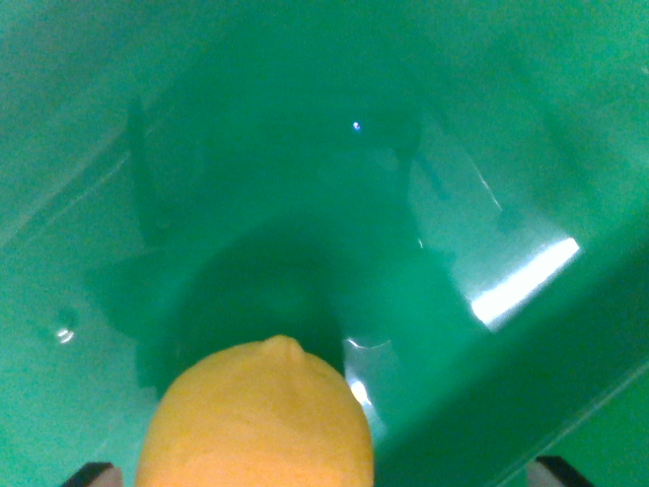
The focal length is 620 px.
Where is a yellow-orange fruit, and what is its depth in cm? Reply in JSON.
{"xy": [256, 421], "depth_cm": 12.2}
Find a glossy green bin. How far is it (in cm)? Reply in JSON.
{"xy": [304, 152], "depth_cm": 15.8}
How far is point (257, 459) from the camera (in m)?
0.119
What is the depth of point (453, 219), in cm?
16.6
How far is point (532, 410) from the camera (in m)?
0.179
